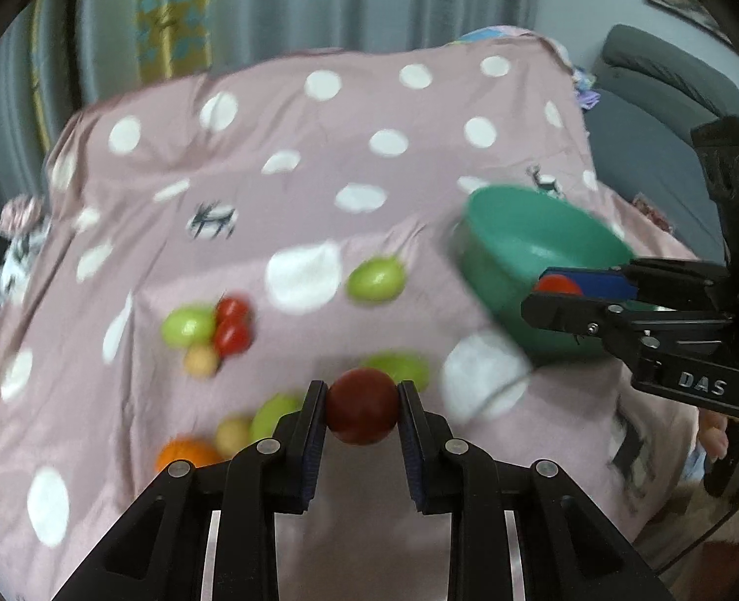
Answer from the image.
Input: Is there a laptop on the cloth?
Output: No, there isn't one.
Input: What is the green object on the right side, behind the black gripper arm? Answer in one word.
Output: Bowl
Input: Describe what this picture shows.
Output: A black gripper holds a round dark red item above a pink cloth with white spots, where several small fruit-like items lie scattered and another gripper reaches in near a container.
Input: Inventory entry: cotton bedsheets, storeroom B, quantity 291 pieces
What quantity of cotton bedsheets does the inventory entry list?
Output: The entry lists 291 pieces.
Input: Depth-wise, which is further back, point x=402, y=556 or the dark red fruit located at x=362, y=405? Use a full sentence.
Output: When point x=402, y=556 and the dark red fruit located at x=362, y=405 are compared by camera distance, the farther is point x=402, y=556.
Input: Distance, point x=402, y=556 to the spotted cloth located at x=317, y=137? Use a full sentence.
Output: The Euclidean distance from point x=402, y=556 to the spotted cloth located at x=317, y=137 measures 580 millimetres.
